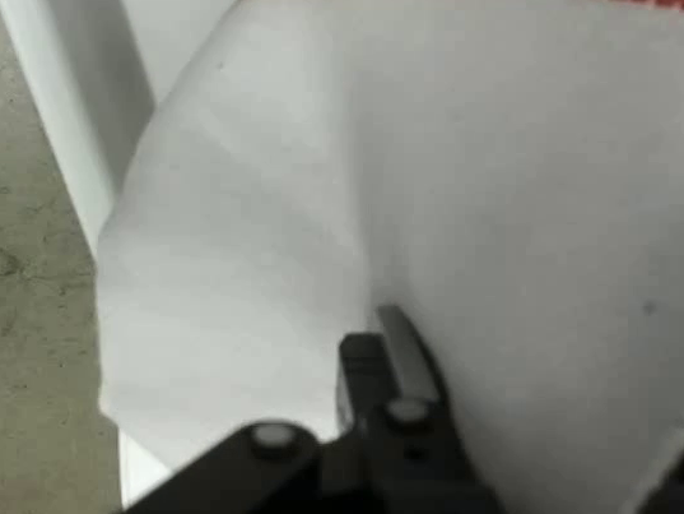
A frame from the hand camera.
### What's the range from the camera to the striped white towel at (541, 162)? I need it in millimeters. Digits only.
138

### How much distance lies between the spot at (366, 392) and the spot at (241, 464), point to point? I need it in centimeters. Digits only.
3.6

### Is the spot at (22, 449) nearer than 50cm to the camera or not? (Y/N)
N

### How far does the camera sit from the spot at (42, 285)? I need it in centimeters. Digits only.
107.6

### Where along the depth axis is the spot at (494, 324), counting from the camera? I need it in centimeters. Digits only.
13.6

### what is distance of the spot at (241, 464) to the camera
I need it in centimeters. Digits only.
11.4

